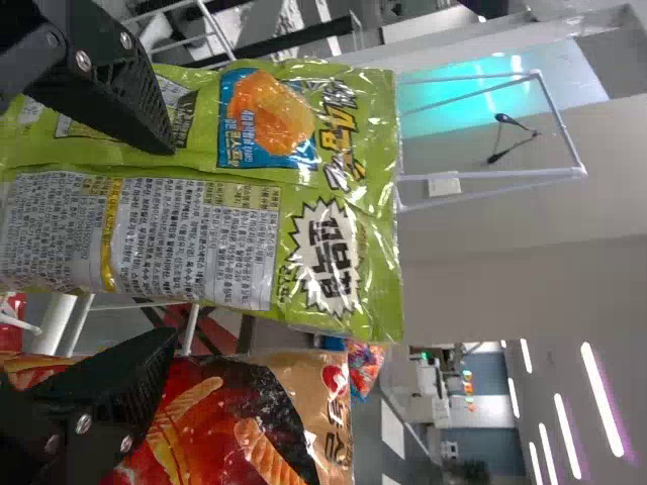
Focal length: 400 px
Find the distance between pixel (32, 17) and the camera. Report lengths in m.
0.09
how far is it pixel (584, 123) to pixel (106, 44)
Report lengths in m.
1.74
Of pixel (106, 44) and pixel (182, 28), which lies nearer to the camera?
pixel (106, 44)
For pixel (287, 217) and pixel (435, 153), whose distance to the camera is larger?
pixel (435, 153)
